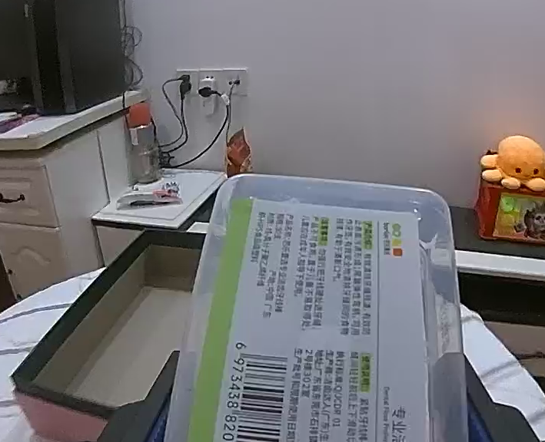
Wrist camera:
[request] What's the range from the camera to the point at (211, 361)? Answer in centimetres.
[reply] About 8.8 centimetres.
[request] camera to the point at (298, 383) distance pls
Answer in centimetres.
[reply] About 8.5 centimetres.
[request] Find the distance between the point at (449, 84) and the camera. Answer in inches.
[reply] About 49.4 inches.
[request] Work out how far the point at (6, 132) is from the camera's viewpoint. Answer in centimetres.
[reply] About 116.5 centimetres.
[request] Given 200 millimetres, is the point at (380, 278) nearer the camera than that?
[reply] Yep.
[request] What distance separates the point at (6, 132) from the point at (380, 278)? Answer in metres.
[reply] About 1.343 metres.
